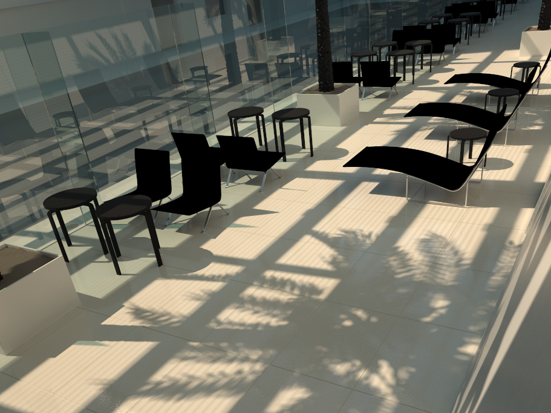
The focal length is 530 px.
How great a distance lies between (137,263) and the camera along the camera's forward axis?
678 cm

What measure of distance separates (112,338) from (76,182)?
3248mm

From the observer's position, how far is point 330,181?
28.4 feet

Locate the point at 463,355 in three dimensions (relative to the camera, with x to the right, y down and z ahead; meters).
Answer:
(1.66, 1.30, 4.47)

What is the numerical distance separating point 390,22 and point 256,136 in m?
8.59

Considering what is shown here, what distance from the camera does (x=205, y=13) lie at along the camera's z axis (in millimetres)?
10102

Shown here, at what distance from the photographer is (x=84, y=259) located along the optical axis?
7.07 meters

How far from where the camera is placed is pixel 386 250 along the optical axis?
20.9 ft

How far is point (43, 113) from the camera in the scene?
24.4 feet

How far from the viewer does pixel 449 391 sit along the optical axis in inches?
161

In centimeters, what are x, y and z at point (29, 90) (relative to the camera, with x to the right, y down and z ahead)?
(-318, -147, 724)

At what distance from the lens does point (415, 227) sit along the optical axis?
6856mm

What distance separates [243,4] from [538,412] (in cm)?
1141

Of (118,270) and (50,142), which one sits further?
(50,142)

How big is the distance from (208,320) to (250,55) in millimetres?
7324

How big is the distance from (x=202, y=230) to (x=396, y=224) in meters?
2.66

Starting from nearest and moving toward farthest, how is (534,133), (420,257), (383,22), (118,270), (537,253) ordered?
1. (537,253)
2. (420,257)
3. (118,270)
4. (534,133)
5. (383,22)

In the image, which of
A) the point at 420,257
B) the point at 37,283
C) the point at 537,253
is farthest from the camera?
the point at 420,257

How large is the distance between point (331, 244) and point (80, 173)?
372cm

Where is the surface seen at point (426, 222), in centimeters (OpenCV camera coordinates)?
(198, 21, 695)

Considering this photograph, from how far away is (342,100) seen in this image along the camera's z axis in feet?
37.3

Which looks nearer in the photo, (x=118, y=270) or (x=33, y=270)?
(x=33, y=270)

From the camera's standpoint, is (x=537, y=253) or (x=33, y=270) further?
(x=33, y=270)
